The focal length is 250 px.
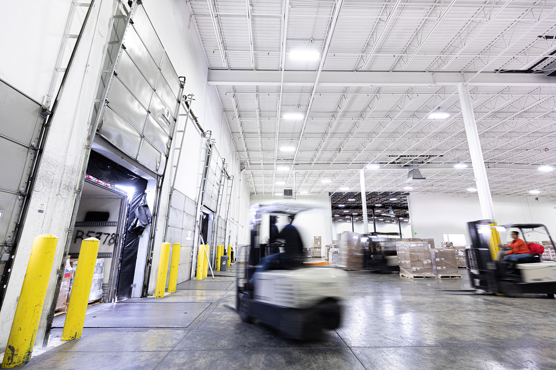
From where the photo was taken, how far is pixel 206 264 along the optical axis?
34.7 ft

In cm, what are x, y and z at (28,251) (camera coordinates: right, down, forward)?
(-306, 81, 307)

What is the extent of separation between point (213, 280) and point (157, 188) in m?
4.62

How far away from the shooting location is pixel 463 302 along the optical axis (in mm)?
6270

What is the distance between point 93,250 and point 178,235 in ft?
16.1

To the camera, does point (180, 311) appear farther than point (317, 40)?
No

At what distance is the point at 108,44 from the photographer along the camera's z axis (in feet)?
14.3

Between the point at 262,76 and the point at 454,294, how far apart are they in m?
10.9

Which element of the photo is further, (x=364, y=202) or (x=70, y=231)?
(x=364, y=202)

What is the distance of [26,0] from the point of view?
3023mm

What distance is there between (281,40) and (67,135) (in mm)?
8823

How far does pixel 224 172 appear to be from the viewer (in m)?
14.5

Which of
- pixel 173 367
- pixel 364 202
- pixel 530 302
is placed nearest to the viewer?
pixel 173 367

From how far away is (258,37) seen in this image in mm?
10039

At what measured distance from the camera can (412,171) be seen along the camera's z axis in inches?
765

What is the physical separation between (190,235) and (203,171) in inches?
107

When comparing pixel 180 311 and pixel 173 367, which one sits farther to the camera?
pixel 180 311

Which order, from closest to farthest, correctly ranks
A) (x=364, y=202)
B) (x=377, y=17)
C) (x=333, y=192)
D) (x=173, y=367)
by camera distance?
(x=173, y=367) → (x=377, y=17) → (x=364, y=202) → (x=333, y=192)

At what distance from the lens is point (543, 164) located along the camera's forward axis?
21.5 metres

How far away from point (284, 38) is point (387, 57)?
5088 mm

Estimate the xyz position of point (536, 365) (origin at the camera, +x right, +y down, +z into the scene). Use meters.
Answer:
(2.98, 2.08, 2.89)

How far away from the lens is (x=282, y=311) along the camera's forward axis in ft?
10.7

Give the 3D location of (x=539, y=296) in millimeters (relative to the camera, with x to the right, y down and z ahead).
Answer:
(7793, 3311, 7473)
